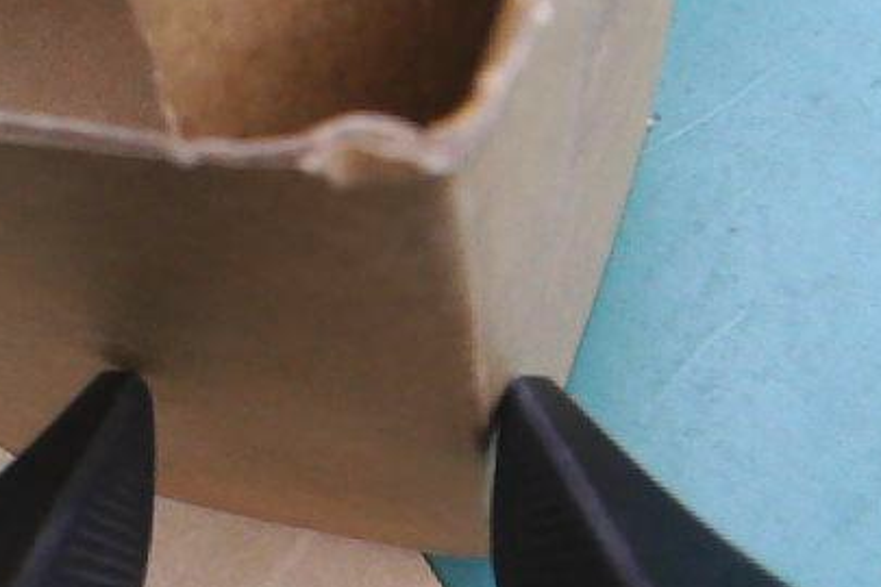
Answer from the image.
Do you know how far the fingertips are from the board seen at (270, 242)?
5.0 centimeters
